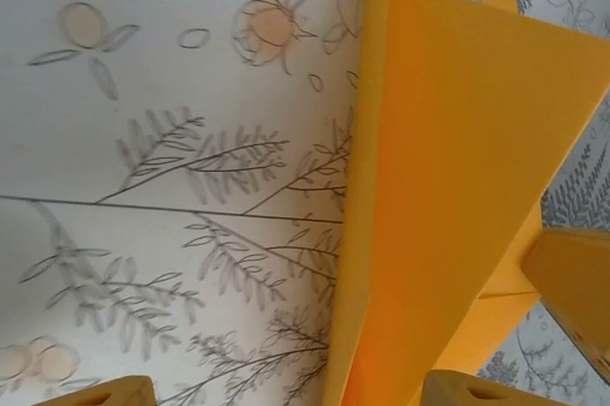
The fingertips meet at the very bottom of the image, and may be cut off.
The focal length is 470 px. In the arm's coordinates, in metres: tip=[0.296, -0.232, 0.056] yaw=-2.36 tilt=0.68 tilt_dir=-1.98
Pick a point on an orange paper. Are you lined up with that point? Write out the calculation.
Orange paper: pixel (479, 94)
Where the gripper would land if lowered vertically: (188, 321)
Gap right in the image ≈ 0.062 m
Gap up in the image ≈ 0.058 m
Image right, in the arm's axes = (cos(yaw), sin(yaw)) = (cos(-2.36), sin(-2.36)) = (-0.710, -0.704)
Image up, in the arm's axes = (-sin(yaw), cos(yaw)) = (0.704, -0.710)
Move = gap right × image right + gap up × image up = 0.062 × (-0.710, -0.704) + 0.058 × (0.704, -0.710) = (-0.003, -0.085) m
New position = tip + move = (0.296, -0.232) + (-0.003, -0.085) = (0.293, -0.317) m
Distance to move = √((-0.003)² + (-0.085)²) = 0.085 m
Lined up (within 0.02 m)? 0.085 ≥ 0.02, so no
